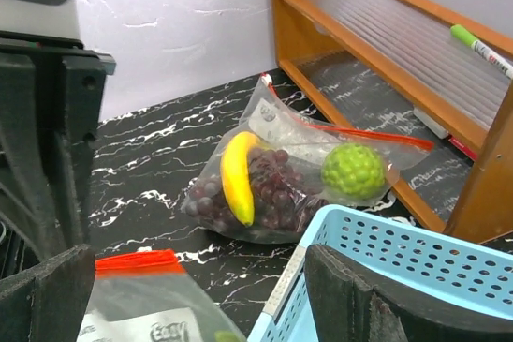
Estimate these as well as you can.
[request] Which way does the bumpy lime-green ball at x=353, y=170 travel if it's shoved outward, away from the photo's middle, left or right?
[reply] Right
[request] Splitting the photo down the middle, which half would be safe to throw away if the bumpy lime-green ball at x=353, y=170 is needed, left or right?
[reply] Left
